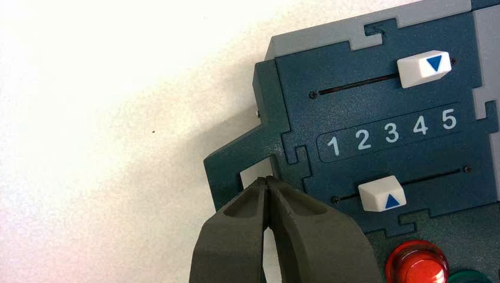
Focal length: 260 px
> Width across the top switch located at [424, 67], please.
About 0.014 m
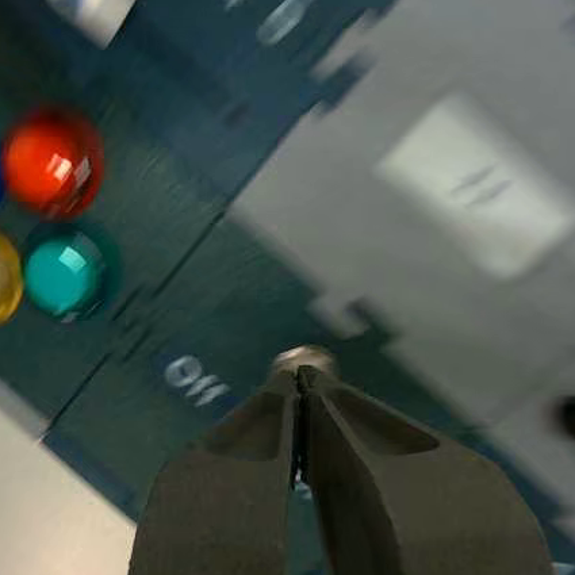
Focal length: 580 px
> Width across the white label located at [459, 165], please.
About 0.027 m
